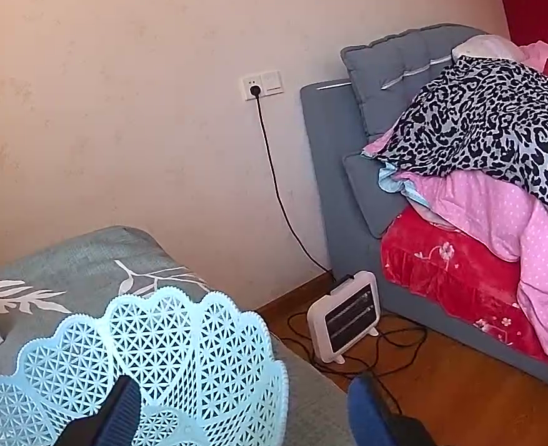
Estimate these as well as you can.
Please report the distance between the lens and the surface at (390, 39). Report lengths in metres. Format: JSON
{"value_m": 1.42}
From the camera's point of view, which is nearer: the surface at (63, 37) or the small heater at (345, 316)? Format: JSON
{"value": "surface at (63, 37)"}
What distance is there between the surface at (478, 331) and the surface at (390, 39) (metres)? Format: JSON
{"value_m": 1.16}
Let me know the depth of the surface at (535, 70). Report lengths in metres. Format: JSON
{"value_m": 1.13}
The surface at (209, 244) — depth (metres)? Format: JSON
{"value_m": 1.35}
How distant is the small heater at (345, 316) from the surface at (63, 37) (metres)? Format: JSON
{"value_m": 1.28}
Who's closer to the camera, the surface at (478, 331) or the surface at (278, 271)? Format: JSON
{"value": "surface at (478, 331)"}
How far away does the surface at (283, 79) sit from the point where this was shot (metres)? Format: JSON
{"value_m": 1.42}
